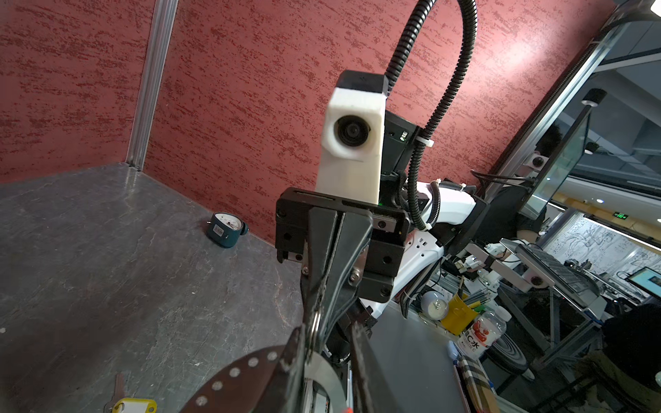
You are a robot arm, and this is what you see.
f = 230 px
Operator: The surface at (423,391) is how far from the camera in centimeters? Round it.
Robot: Somewhere near 57 cm.
Operator: What distance separates the surface at (175,291) from the camera in centimeters? Round it.
Robot: I'd say 47 cm.
Operator: Determine whether the surface at (100,318) or the surface at (500,37) is closer to the camera.
Robot: The nearer one is the surface at (100,318).
Operator: between the surface at (130,341) and the surface at (310,152) which is further from camera
Robot: That would be the surface at (310,152).
Operator: The surface at (305,136) is how far from the camera in centimeters? Round it.
Robot: 71 cm from the camera.
Operator: What is the true 3D distance from the surface at (310,152) to the surface at (100,318) in centimeters? Round it.
Robot: 57 cm or so.
Operator: How far is it from the surface at (423,391) over to the surface at (305,136) in centimeters? Round it.
Robot: I'd say 71 cm.
Operator: distance the surface at (500,37) and the surface at (175,291)
Report lengths in centimeters. Round it.
Robot: They're about 94 cm apart.
